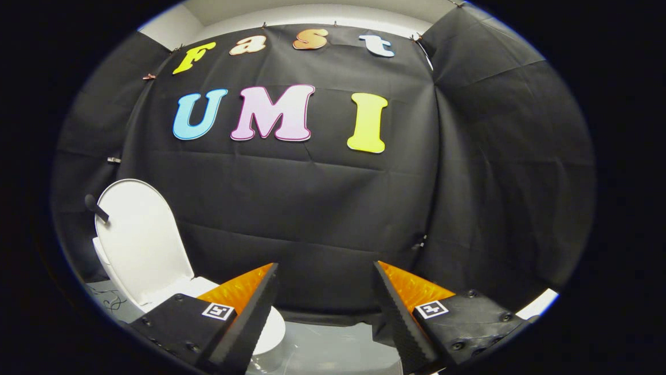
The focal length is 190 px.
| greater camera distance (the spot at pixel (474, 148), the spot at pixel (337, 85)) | The spot at pixel (337, 85). |
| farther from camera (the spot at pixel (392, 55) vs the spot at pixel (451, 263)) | The spot at pixel (392, 55). |
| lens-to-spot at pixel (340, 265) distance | 30.1in. |
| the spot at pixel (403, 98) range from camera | 31.1in. |
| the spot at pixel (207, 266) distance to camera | 28.0in. |
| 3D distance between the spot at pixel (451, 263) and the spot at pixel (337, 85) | 42.3in. |
